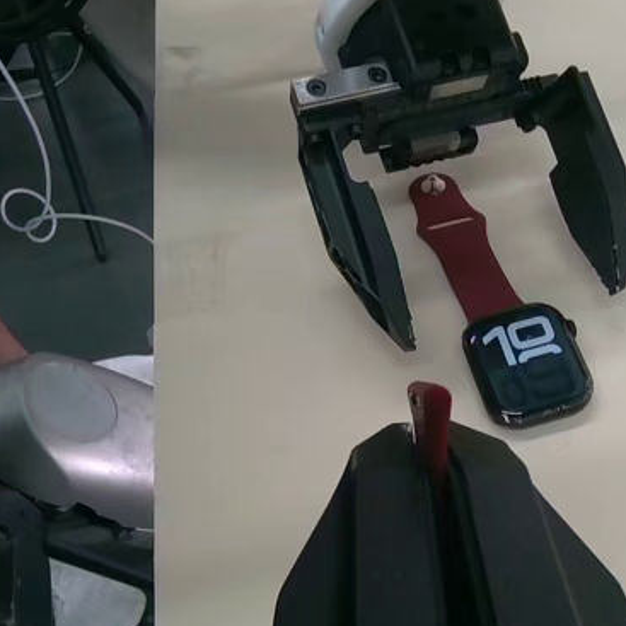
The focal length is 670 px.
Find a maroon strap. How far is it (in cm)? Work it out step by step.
Position in the image: (451, 227)
Edge pixels: (438, 257), (486, 234)
Size in the image = √((486 − 438)² + (257 − 234)²) = 53 px
True size ≈ 2.1 cm
Distance = focal length × true size / size in the image = 670 × 2.1 / 53 = 26.5 cm
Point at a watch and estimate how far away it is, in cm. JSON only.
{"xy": [524, 355], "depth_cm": 21.7}
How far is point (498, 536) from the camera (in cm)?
6.7
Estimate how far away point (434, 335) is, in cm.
24.3
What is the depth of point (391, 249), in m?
0.215
